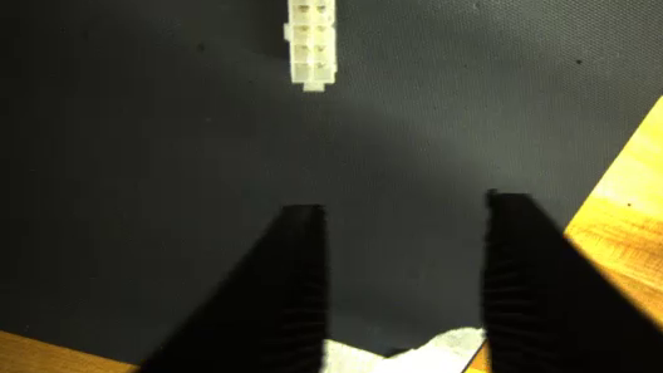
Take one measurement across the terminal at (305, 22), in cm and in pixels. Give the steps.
Physical size ≈ 1.1 cm
Edges: (285, 22), (335, 22)
Size in the image = 335 - 285 = 50 px
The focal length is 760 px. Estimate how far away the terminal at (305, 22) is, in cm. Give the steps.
Depth = focal length · physical size / size in the image = 760 · 1.1 / 50 = 16.7 cm
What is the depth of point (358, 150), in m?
0.197
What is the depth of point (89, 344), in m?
0.209
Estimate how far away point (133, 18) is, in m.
0.178
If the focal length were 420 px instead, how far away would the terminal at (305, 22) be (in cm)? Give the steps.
Depth = focal length · physical size / size in the image = 420 · 1.1 / 50 = 9.2 cm
